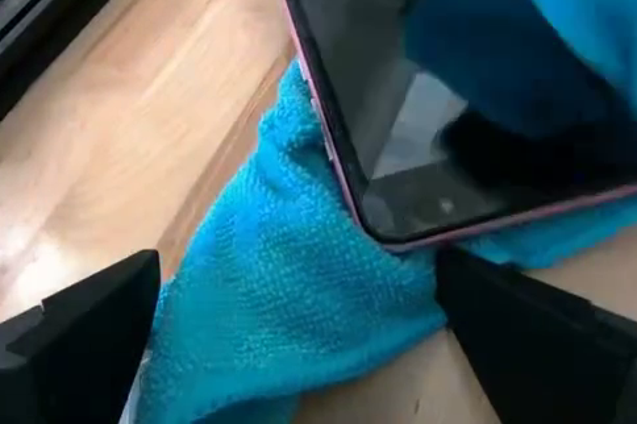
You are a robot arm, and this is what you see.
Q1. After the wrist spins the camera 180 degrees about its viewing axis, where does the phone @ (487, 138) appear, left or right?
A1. Left

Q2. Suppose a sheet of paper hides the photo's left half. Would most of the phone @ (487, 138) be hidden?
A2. No

